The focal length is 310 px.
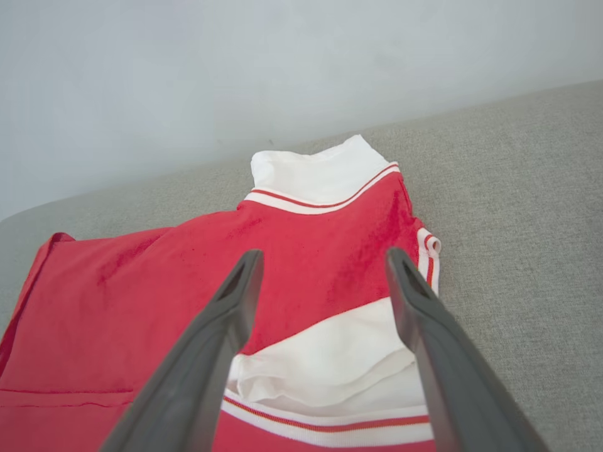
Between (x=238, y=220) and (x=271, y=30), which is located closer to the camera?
(x=238, y=220)

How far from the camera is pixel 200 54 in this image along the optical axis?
47.8 centimetres

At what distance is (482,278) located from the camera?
19.7 cm

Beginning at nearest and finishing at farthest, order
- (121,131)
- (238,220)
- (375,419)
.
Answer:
(375,419) < (238,220) < (121,131)

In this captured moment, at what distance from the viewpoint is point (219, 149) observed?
0.60 meters

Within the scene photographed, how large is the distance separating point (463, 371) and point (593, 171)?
0.866ft

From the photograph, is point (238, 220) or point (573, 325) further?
point (238, 220)

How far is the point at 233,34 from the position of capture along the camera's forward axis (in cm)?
45.1

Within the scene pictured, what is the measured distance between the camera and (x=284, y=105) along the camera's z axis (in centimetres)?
52.0

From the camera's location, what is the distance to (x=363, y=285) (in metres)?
0.22

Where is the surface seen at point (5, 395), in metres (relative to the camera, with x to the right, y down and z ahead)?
(-0.254, 0.145, 0.266)

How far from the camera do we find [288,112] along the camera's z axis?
1.735 feet

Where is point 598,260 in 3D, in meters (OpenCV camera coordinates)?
(0.194, 0.022, 0.178)

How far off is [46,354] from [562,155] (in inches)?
18.97

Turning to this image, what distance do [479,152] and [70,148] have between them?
0.71m

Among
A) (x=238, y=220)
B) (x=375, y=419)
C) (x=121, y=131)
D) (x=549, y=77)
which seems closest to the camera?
(x=375, y=419)

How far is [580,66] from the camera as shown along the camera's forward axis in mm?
410

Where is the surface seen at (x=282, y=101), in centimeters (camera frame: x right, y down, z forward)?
(-2.9, -19.8, 51.5)

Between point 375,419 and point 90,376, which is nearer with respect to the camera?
point 375,419

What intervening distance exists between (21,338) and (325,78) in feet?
1.57

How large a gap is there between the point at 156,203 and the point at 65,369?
19.9cm

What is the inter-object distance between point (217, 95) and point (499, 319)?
505 mm

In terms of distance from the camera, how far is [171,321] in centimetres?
26.0
